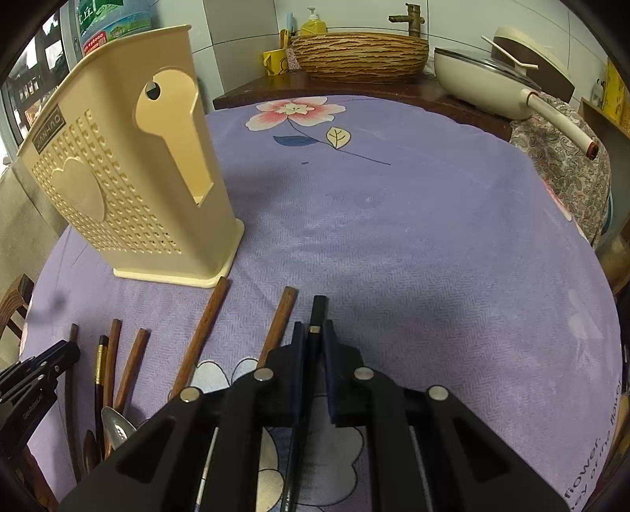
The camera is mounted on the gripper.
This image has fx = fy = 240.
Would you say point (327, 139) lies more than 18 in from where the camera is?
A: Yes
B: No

B

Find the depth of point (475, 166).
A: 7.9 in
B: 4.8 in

A

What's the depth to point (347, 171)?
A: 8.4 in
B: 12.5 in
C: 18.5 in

A

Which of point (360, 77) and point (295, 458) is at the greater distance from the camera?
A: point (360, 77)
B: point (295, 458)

A

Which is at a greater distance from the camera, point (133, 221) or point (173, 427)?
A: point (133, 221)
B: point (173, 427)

A

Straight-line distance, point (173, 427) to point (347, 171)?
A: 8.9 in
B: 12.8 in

A

